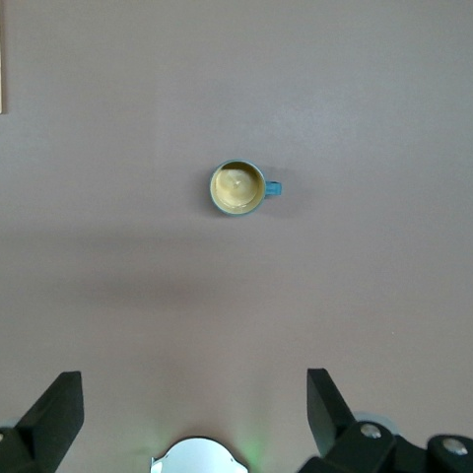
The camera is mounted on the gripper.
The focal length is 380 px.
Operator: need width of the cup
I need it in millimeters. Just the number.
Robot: 91
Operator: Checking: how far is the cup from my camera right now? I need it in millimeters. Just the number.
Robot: 637
